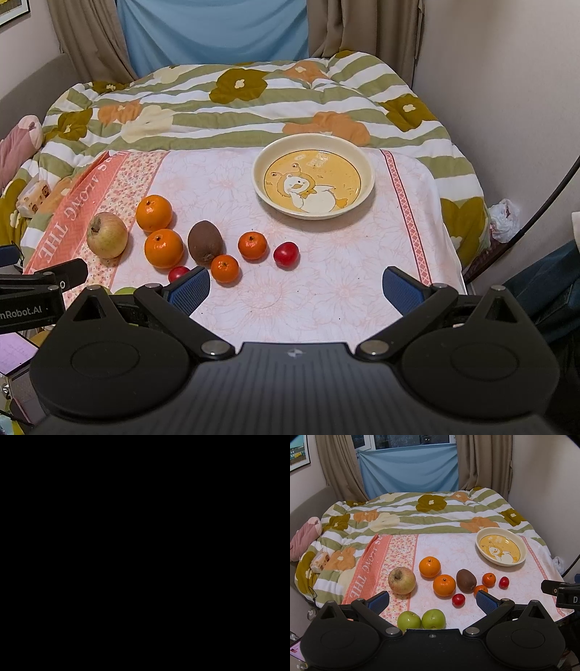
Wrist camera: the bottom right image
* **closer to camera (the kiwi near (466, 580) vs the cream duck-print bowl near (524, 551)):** the kiwi
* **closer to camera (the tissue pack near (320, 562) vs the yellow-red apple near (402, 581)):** the yellow-red apple
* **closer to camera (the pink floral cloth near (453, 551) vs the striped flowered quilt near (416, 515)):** the pink floral cloth
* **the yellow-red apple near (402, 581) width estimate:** 7.0 cm
